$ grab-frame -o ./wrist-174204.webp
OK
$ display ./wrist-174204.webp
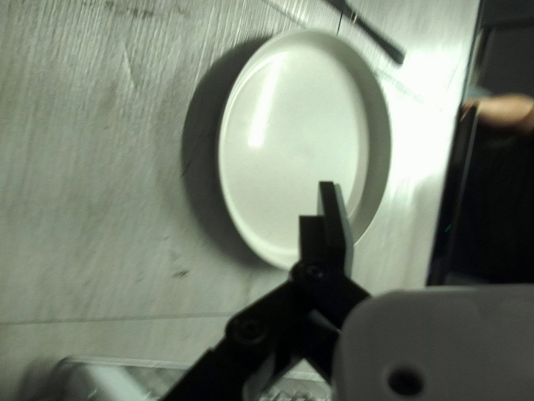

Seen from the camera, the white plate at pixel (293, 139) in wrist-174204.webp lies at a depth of 44 centimetres.
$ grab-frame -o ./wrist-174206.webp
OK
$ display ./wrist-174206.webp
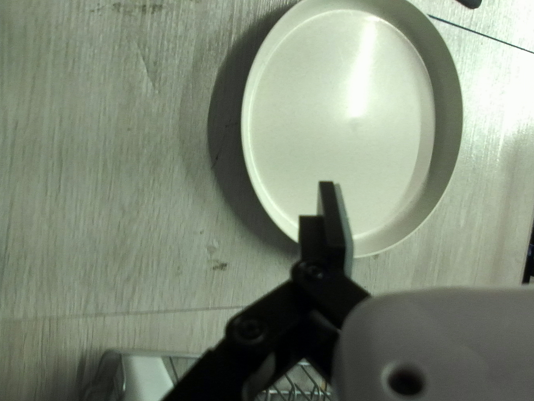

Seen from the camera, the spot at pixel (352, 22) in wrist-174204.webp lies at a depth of 49 centimetres.
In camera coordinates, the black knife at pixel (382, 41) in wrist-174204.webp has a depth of 53 centimetres.
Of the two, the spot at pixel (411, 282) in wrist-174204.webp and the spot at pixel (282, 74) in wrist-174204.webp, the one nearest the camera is the spot at pixel (282, 74) in wrist-174204.webp.
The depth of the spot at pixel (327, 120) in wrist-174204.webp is 47 centimetres.
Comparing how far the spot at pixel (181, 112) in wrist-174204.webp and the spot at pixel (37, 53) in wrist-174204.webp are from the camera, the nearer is the spot at pixel (37, 53) in wrist-174204.webp.
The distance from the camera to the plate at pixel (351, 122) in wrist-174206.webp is 41 centimetres.
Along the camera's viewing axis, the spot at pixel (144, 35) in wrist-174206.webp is 33 centimetres out.
